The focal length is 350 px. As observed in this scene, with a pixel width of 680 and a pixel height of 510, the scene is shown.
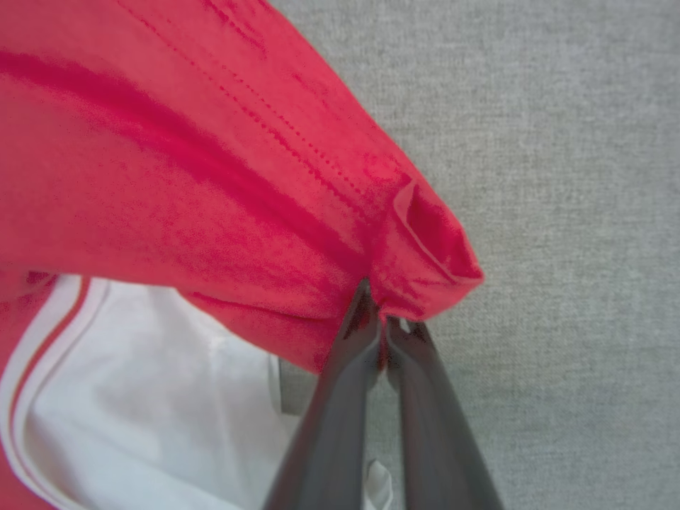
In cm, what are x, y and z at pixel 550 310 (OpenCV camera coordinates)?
(6.9, 1.8, 10.8)

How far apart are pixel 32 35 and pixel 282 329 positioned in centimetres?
10.4

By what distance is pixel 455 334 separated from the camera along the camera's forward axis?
11.2 centimetres

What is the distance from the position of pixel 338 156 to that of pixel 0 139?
0.096 m

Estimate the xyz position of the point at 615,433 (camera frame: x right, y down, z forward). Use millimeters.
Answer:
(101, 66, 117)

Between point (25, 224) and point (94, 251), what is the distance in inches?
0.82

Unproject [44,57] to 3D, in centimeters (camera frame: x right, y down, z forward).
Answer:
(-7.8, -5.2, 9.4)

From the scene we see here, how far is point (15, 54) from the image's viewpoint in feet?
0.309

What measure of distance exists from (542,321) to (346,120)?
0.292 ft

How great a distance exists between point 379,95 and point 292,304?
6.6 cm

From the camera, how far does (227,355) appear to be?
0.372 feet

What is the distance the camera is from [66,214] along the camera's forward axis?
104 mm

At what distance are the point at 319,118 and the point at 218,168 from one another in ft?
0.104

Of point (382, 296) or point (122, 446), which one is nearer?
point (382, 296)

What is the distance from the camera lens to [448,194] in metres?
0.103

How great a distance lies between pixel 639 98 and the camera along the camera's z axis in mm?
96

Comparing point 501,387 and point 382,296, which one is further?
point 501,387

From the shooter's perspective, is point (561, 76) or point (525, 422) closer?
point (561, 76)

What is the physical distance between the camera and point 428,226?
0.324 ft

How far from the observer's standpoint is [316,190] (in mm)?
97

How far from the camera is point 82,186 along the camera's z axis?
0.102 meters
